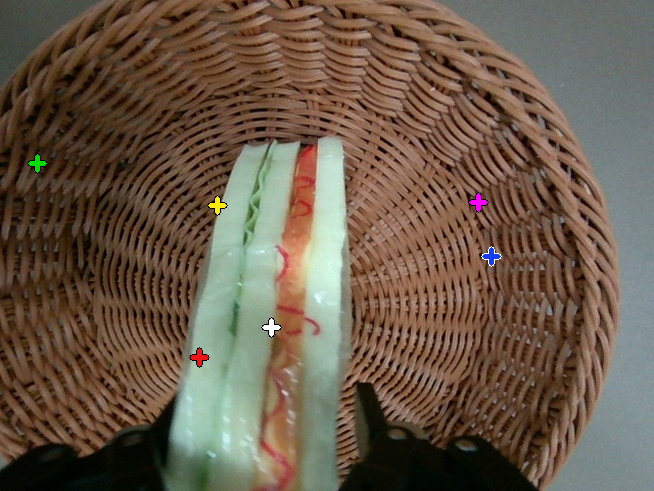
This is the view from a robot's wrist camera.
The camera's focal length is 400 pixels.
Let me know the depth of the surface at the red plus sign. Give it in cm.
13.0
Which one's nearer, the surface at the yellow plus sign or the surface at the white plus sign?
surface at the white plus sign
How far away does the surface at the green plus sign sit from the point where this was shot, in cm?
17.8
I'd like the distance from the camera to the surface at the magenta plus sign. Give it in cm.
19.6
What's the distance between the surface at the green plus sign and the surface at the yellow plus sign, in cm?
8.1
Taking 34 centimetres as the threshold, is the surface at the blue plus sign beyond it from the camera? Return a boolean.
false
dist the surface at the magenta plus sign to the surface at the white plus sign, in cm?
12.3
